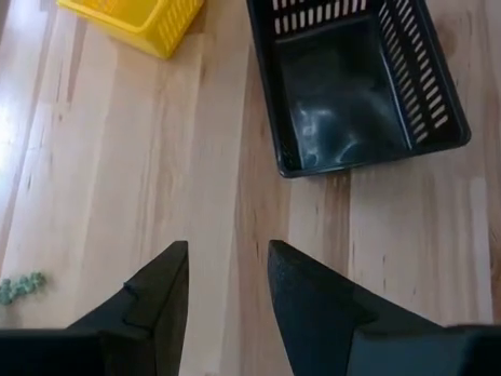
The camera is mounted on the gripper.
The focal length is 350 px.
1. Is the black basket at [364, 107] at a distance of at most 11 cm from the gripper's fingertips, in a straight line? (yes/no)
no
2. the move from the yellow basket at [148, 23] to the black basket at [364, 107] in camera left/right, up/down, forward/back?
right by 17.4 cm, then down by 7.2 cm, then back by 0.9 cm
